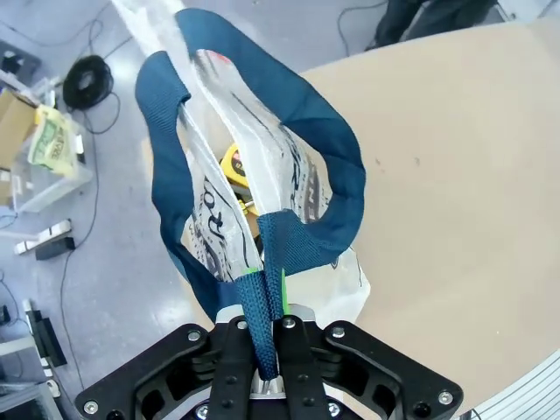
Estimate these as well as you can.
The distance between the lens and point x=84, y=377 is 4.5 ft.
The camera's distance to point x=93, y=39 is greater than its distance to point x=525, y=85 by 3.8 ft.
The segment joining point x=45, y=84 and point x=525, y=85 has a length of 7.5 ft.
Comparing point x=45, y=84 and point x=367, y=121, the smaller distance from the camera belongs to point x=367, y=121.
